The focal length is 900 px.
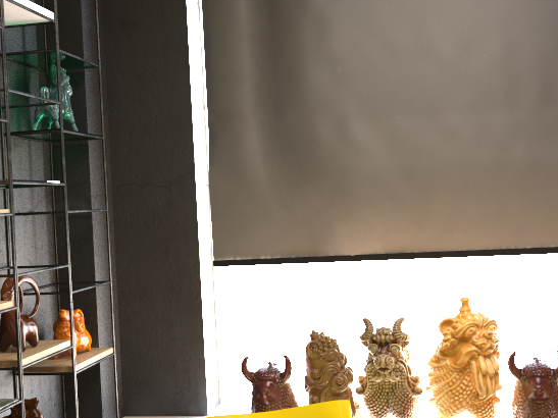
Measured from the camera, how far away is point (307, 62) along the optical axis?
4336 millimetres

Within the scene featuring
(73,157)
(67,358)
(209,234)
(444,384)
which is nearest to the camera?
(444,384)

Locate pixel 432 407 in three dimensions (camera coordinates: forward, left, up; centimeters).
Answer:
(445, -75, -97)

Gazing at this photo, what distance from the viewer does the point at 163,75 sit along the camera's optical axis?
4.47m

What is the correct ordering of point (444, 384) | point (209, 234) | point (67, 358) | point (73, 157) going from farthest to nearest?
point (209, 234) > point (73, 157) > point (67, 358) > point (444, 384)

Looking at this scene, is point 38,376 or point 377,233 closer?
point 38,376

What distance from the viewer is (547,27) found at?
419 centimetres

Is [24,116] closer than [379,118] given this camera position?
Yes

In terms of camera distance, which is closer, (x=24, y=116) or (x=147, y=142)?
(x=24, y=116)

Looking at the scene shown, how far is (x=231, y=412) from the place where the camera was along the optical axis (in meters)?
4.53

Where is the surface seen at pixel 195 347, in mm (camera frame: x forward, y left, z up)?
(4468, 416, -686)

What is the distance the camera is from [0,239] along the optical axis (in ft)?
12.1

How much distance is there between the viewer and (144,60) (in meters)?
4.49

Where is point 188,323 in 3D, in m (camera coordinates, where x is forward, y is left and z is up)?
(4.47, 0.45, -0.57)

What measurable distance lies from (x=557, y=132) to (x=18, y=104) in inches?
95.8

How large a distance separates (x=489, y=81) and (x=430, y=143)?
39 cm

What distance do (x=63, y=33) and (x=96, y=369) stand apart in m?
1.60

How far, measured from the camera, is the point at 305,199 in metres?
4.37

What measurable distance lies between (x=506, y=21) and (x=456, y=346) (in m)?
1.58

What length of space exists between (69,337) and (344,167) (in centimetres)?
150

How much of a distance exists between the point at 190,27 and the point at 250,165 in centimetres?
77

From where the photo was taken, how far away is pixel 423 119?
4281mm

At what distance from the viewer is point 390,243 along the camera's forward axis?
4317 mm
